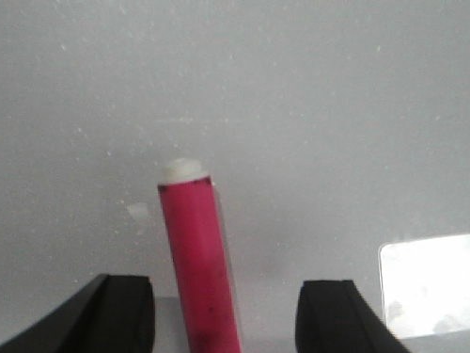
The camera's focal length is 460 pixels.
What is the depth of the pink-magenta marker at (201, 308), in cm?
13.1
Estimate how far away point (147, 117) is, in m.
0.14
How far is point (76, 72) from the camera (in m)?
0.14
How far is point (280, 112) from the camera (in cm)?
14.2
